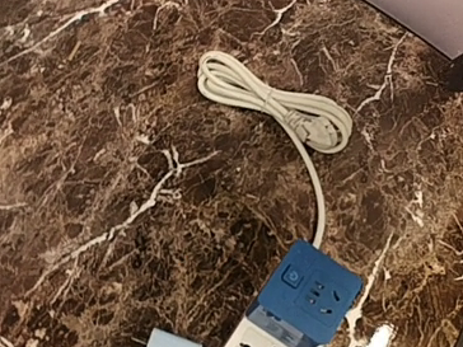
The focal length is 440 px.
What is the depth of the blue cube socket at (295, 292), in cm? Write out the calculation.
Actual span ≈ 5.8 cm
Edge pixels: (271, 276), (340, 322)
Span in the image = √((340 - 271)² + (322 - 276)²) = 83 px
Depth = focal length × actual span / span in the image = 440 × 5.8 / 83 = 30.7 cm
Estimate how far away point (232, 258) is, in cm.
39.4
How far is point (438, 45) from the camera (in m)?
0.636
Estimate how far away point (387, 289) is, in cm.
42.4
